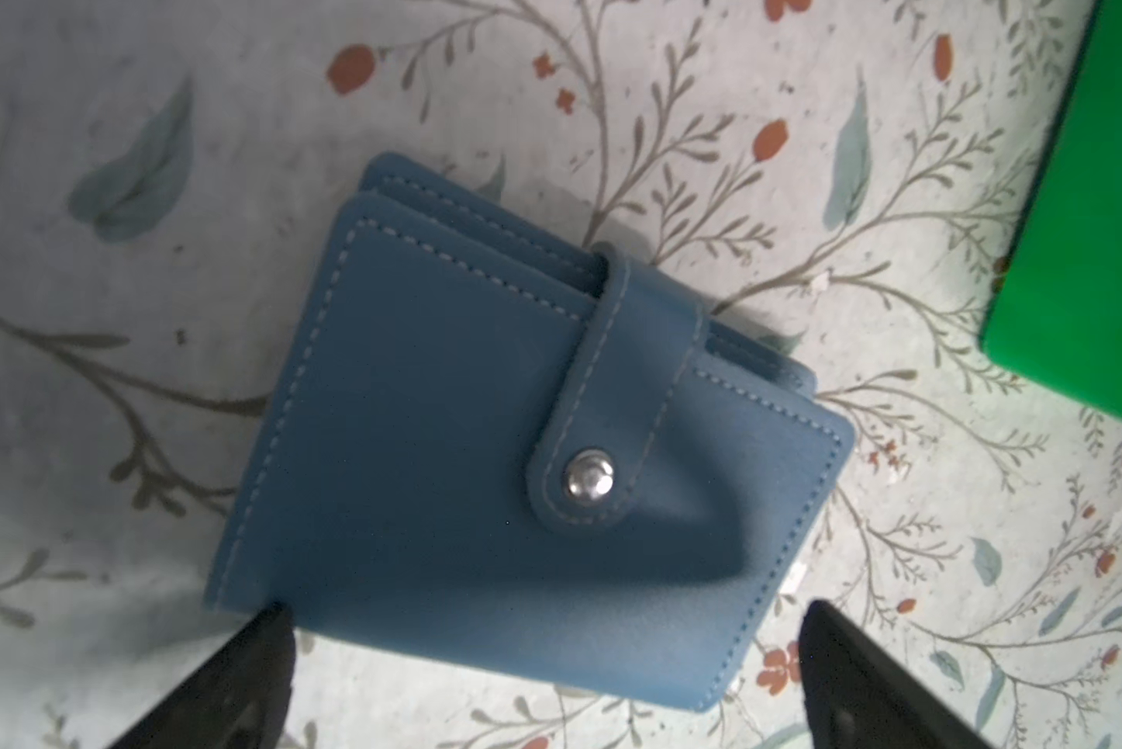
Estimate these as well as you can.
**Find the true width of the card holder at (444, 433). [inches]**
4.1

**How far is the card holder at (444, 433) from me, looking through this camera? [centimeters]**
8.7

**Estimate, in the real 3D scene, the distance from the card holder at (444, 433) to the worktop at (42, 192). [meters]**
0.067

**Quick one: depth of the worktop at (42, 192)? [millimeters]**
76

